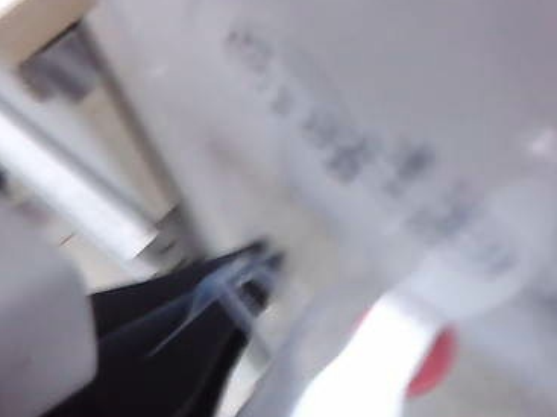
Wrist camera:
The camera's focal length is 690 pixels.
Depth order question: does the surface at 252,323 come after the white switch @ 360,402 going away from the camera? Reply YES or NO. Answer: YES
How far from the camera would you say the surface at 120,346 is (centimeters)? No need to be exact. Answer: roughly 19 centimeters
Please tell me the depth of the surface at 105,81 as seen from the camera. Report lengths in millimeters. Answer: roughly 333 millimeters
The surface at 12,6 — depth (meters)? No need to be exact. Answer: roughly 0.27 meters
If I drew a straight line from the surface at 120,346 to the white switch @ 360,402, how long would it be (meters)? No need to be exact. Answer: roughly 0.08 meters
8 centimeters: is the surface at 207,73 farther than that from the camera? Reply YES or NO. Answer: YES
